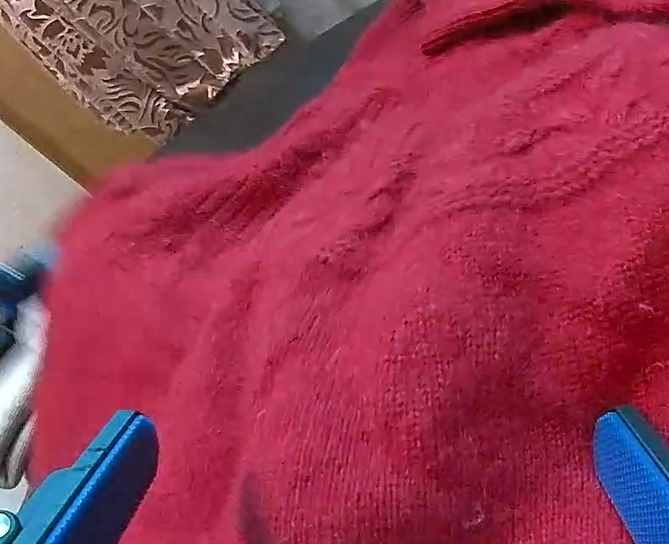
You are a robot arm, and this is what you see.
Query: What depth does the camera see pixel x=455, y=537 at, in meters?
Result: Estimated at 0.108 m.
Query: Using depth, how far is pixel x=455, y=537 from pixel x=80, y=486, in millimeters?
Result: That's roughly 81 mm.
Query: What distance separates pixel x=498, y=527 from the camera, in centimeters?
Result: The camera is 10.8 cm from pixel x=498, y=527.
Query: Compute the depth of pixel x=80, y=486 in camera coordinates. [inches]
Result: The camera is 3.4 in from pixel x=80, y=486.
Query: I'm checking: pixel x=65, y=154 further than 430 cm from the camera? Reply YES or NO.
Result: NO.
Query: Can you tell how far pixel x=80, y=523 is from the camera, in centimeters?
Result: Looks like 8.0 cm.
